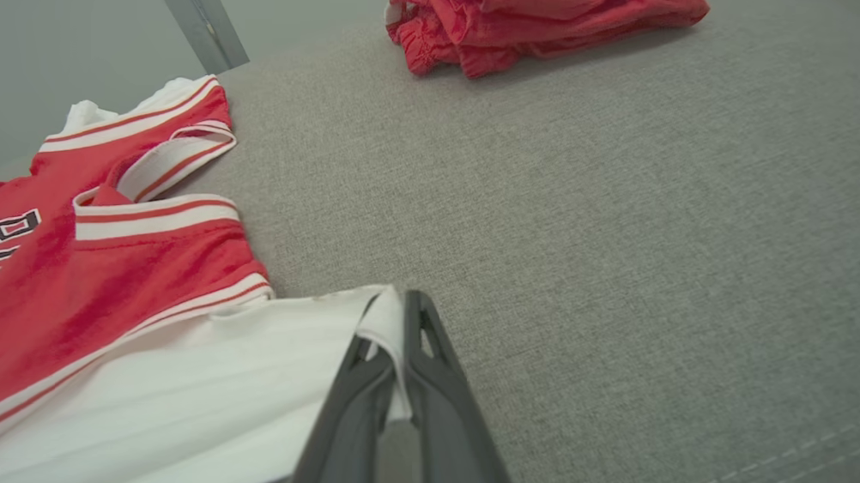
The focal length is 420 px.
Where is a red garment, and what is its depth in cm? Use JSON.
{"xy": [485, 14], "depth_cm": 21.6}
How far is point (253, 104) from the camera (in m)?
0.31
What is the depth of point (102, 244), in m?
0.19
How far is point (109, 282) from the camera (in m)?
0.18
